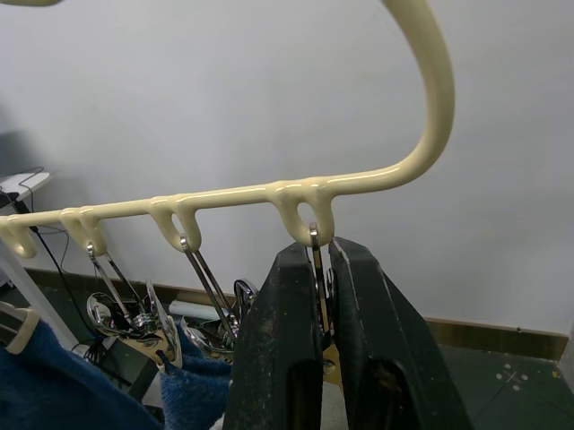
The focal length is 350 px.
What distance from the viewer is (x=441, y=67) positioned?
0.067 meters

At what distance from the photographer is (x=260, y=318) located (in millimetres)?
69

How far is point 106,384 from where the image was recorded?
0.185m

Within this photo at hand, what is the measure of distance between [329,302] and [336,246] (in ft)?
0.045

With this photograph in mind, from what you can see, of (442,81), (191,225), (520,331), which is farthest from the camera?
(520,331)

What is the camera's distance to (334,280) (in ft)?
0.274

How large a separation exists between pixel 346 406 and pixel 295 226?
4.5 cm

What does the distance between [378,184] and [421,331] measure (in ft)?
0.117

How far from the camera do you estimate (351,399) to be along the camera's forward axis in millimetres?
67

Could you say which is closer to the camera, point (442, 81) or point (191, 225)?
point (442, 81)

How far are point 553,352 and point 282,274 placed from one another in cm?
116.1

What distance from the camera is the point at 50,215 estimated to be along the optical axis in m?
0.136

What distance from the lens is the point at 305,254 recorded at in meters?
0.085

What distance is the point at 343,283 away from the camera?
7.9 cm

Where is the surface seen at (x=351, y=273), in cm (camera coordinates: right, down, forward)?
(1.4, 1.4, 7.6)

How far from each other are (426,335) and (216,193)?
6.7cm

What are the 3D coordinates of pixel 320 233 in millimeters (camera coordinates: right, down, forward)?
(9, 6, 93)

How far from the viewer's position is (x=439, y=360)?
61mm

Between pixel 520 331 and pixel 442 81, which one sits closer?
pixel 442 81

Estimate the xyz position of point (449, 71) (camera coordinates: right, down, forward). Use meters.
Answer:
(0.032, -0.027, 0.068)

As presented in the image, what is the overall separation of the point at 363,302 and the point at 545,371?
116.2 cm

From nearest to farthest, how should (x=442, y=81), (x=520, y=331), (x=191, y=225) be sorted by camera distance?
(x=442, y=81) < (x=191, y=225) < (x=520, y=331)

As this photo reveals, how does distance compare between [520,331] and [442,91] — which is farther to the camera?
[520,331]
